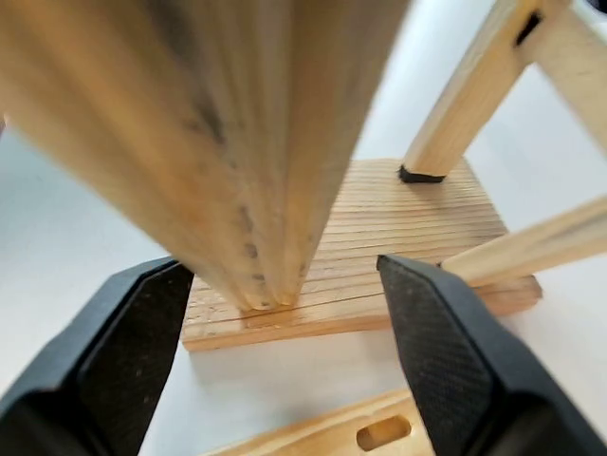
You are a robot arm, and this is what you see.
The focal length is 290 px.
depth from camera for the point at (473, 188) About 0.225 m.
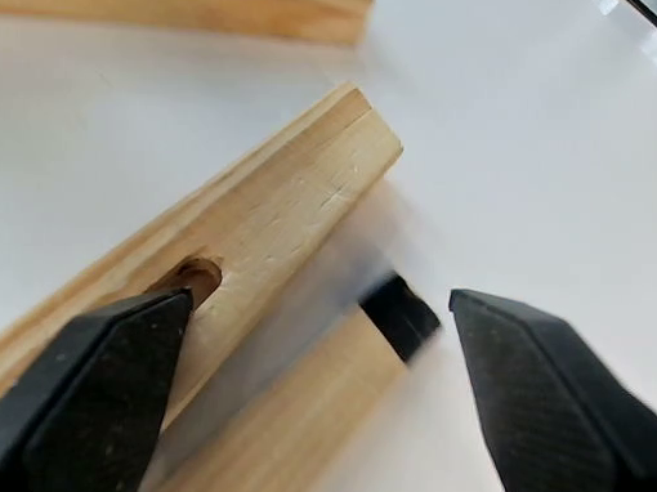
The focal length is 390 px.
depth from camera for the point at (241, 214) About 0.109 m.
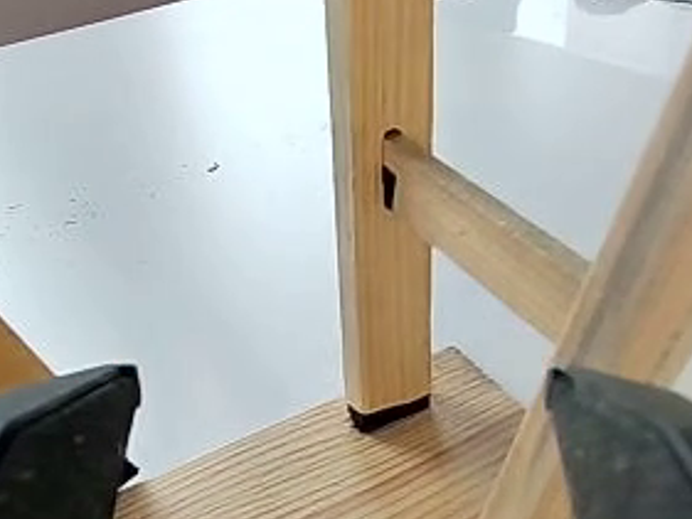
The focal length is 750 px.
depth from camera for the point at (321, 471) About 0.291 m.
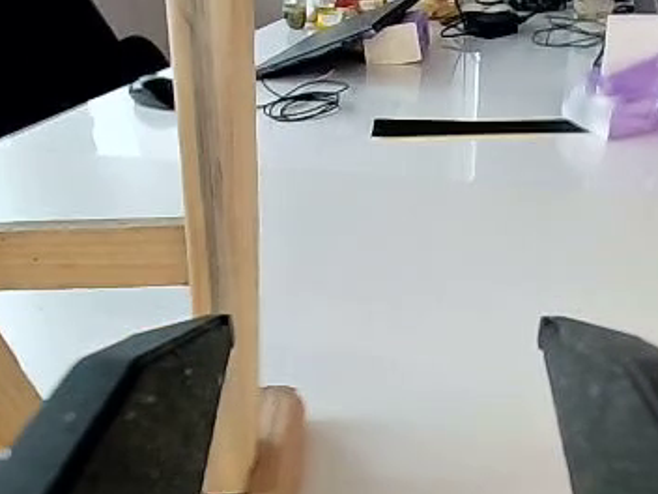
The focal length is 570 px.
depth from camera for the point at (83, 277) About 0.185 m.
